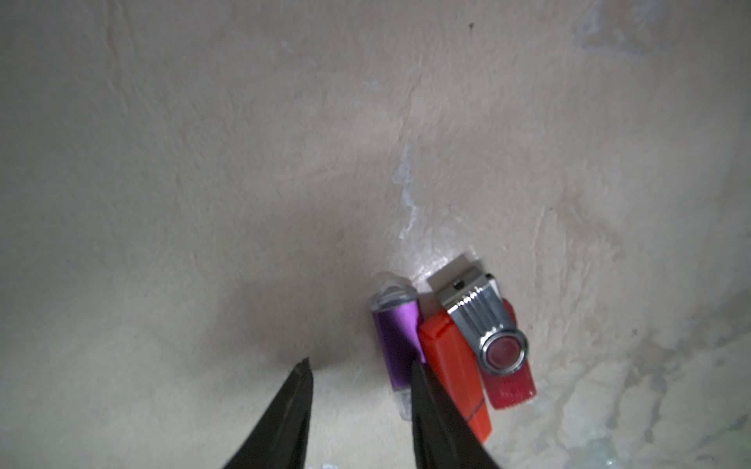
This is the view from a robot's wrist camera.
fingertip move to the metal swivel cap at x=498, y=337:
4.6 centimetres to the right; 1.5 centimetres up; 0.3 centimetres forward
